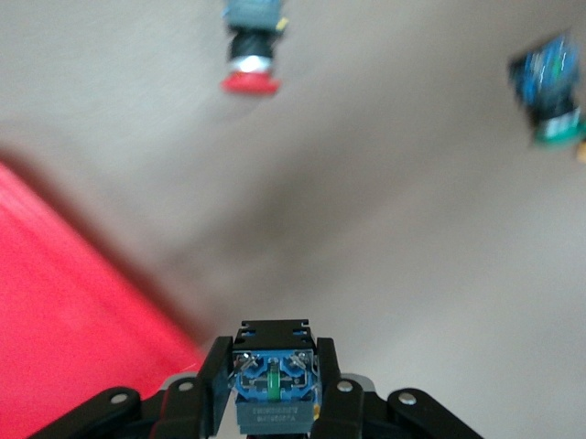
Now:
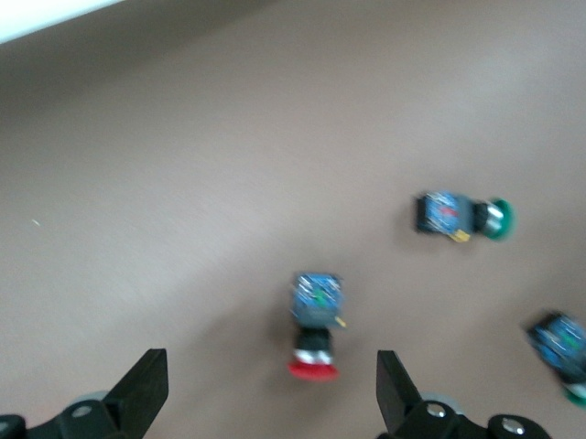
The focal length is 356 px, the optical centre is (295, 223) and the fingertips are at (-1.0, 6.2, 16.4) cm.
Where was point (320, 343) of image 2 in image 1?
[256, 48]
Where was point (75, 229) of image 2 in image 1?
out of view
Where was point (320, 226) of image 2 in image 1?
out of view
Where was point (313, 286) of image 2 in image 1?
out of view
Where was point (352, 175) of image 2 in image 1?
out of view
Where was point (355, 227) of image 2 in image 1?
out of view
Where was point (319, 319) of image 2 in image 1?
[253, 15]
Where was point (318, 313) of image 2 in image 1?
[252, 7]
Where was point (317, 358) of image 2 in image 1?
[252, 65]
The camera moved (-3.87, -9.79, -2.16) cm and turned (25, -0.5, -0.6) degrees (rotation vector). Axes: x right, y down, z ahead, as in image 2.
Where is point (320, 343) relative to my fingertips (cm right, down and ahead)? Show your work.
Same point in image 1: (256, 48)
Lens distortion: small
Corrected for the turn = (256, 48) rotated by (-25, 0.5, 0.6) degrees = (264, 215)
Parallax in y = 215 − 343 = -128 px
Pixels from centre = 215 − 223 = -8 px
Depth = (focal length × move down − pixels from centre × move ahead) / parallax = (356 × (-9.79) − (-8) × (-2.16)) / (-128) = (-3485.24 − 17.28) / (-128) = -3502.52 / (-128) = 27.4 cm
Right of the camera = (x − centre x) × depth / focal length = (320 − 295) × 27.4 / 356 = 1.9 cm
Down from the camera = (y − centre y) × depth / focal length = (343 − 223) × 27.4 / 356 = 9.2 cm
From the fingertips = (right, down, depth) − fingertips = (1.9, 9.2, 27.4) − (-1.0, 6.2, 16.4) = (2.9, 3.0, 11.0) cm
Would closing now pinch that exact spot? no
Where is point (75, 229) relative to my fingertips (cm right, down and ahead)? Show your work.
Same point in image 1: out of view, so can't triangulate
Estimated depth ≈ 27.1 cm
Right of the camera ≈ -17.0 cm
Down from the camera ≈ 0.4 cm
From the fingertips = (right, down, depth) − fingertips = (-17.0, 0.4, 27.1) − (-1.0, 6.2, 16.4) = (-16.0, -5.8, 10.7) cm
Would closing now pinch that exact spot? no
